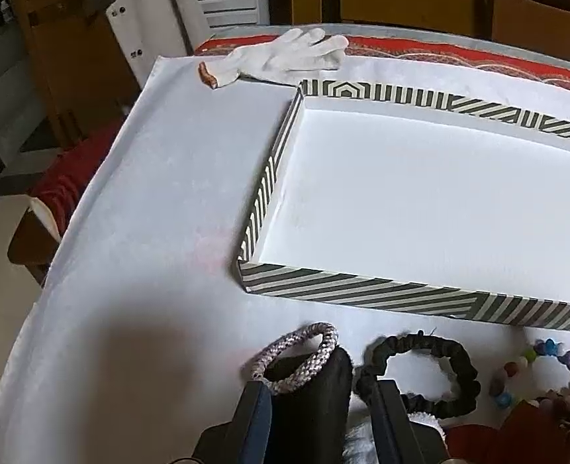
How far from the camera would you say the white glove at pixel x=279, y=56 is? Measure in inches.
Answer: 19.1in
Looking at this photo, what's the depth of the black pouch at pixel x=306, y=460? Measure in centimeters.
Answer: 16.7cm
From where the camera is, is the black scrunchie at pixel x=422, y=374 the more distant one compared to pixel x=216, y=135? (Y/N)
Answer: N
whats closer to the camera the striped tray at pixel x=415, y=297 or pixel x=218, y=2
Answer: The striped tray at pixel x=415, y=297
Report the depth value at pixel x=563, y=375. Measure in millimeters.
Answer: 209mm
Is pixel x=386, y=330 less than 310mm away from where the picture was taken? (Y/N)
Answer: Y
